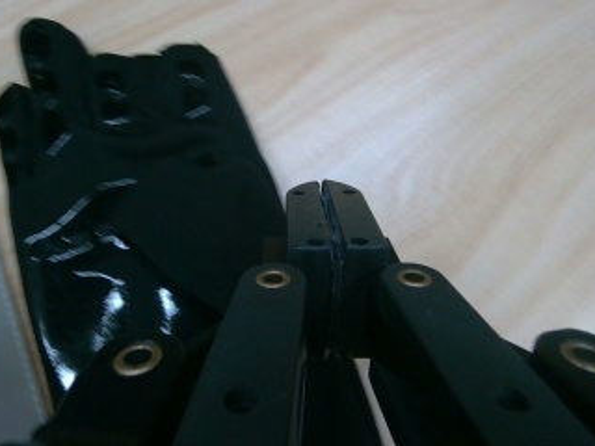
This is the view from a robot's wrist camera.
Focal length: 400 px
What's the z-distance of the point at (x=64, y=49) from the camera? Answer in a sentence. I'd estimate 16.9cm.
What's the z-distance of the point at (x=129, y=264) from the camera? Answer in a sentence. I'd estimate 12.6cm.
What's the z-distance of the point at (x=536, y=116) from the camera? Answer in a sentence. I'd estimate 17.0cm.
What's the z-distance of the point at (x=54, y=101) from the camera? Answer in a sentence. I'd estimate 15.9cm.
